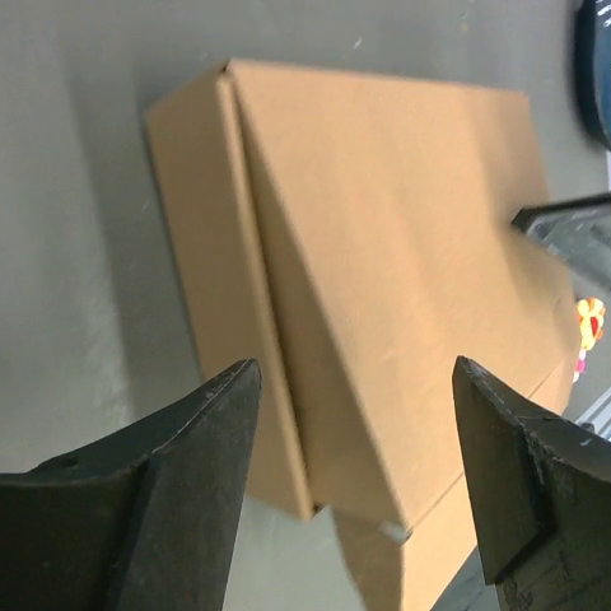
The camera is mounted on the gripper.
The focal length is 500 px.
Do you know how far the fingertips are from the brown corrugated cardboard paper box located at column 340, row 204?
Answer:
2.9 in
